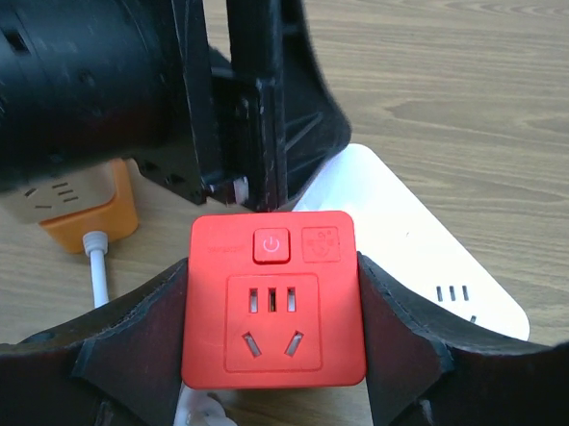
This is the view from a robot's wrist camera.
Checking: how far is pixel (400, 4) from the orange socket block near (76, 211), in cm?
33.3
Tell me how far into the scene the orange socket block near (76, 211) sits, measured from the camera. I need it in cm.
20.8
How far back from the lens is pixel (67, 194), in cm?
20.1
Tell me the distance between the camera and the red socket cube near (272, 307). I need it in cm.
12.6
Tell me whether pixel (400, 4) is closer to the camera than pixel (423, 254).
no
